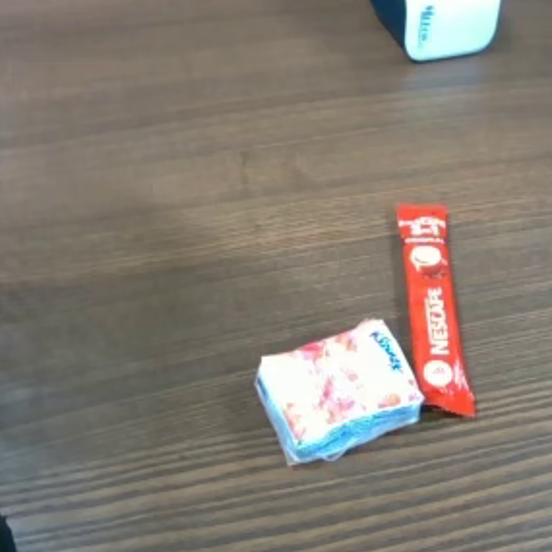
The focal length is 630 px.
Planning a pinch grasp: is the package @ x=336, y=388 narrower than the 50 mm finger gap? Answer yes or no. no
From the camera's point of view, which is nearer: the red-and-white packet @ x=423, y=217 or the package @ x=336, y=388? the package
